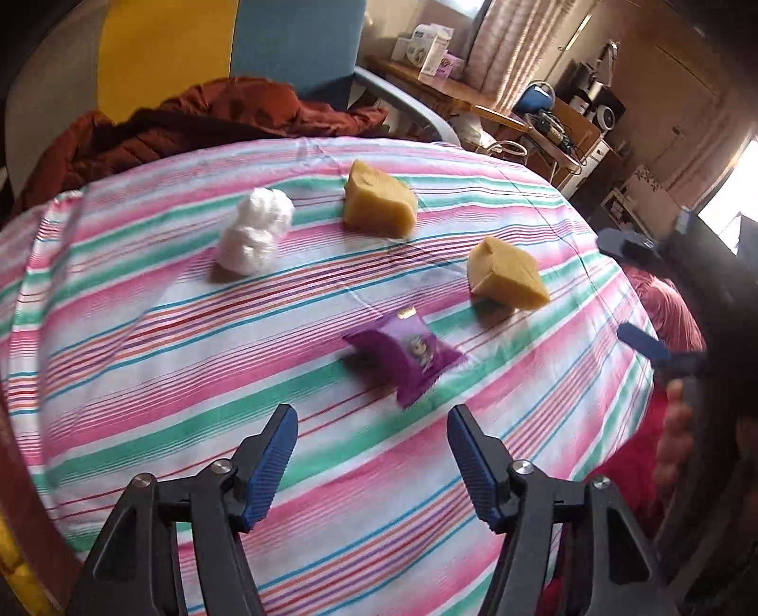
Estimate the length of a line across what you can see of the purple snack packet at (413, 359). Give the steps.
Actual size ≈ 5.2 cm
Opposite edges: (379, 318), (434, 383)
Size in the image = √((434 - 379)² + (383 - 318)²) = 85 px
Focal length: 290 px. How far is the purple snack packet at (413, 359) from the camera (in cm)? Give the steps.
Distance = focal length · actual size / size in the image = 290 · 5.2 / 85 = 17.7 cm
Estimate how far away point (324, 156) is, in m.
0.29
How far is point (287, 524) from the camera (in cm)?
12.4
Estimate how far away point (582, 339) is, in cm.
27.2
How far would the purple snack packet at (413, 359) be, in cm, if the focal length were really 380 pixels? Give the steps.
Distance = focal length · actual size / size in the image = 380 · 5.2 / 85 = 23.2 cm
